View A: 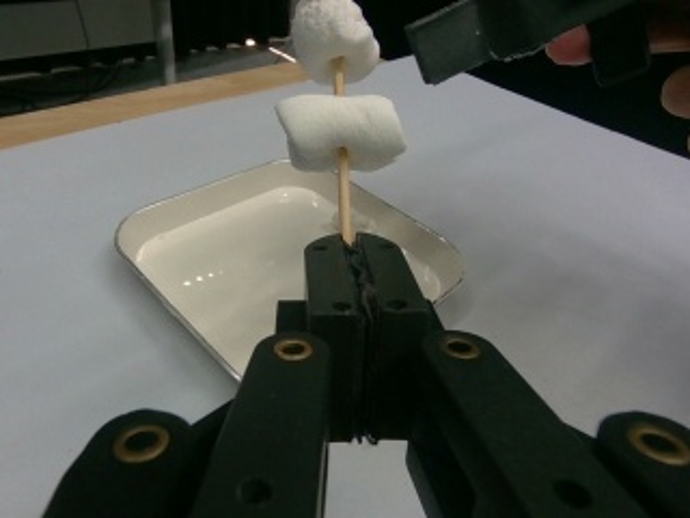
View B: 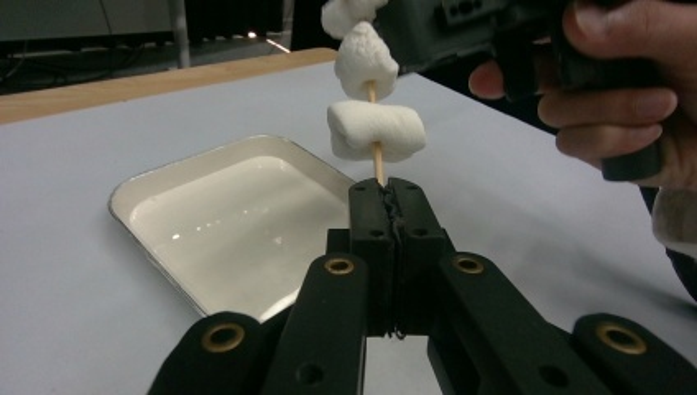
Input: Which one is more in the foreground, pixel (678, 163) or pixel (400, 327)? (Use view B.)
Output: Pixel (400, 327), I think.
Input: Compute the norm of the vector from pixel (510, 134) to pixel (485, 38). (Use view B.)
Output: Around 352 millimetres, point to point.
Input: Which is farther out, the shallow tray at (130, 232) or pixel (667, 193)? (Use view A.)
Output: Pixel (667, 193) lies farther out.
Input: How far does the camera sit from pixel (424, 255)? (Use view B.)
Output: The depth is 77 millimetres.
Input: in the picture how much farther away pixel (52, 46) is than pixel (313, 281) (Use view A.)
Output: That's about 1322 millimetres.
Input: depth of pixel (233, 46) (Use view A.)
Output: That's 2296 millimetres.
